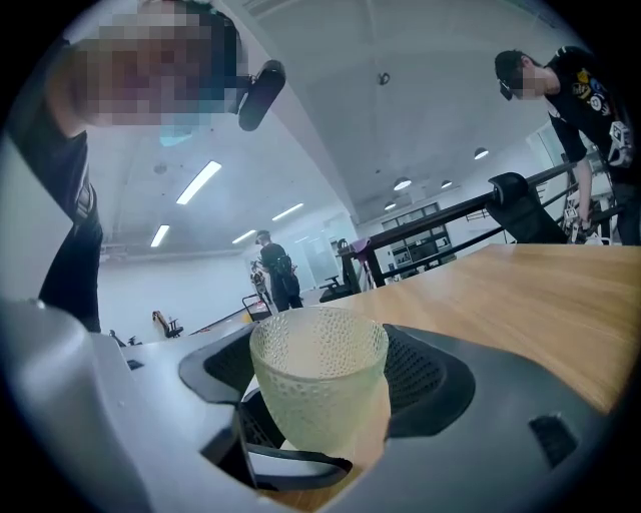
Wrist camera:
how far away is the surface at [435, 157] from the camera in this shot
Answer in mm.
Somewhere near 4051 mm.

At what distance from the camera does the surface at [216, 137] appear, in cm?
It's 190.9 cm away.

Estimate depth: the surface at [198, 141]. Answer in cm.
About 177.9 cm from the camera.

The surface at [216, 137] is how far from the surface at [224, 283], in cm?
550.9 cm or so.

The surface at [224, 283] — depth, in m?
Somewhere near 5.703 m.

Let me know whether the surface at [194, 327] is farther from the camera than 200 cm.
Yes.

